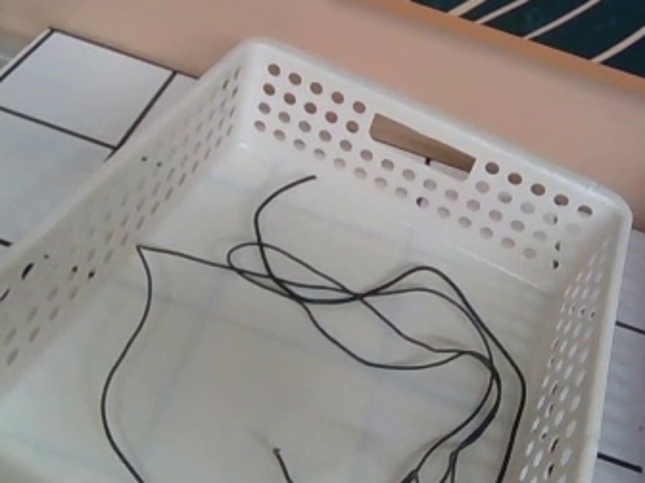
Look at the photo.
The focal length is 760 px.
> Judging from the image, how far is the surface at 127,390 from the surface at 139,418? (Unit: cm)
About 1.6 cm.
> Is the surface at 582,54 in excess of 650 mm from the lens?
no
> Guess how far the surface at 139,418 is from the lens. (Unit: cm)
Around 36.9 cm.
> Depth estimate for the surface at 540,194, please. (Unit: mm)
Somewhere near 456 mm.
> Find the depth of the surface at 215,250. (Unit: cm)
It's 44.9 cm away.
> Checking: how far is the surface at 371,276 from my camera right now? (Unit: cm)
The depth is 46.1 cm.
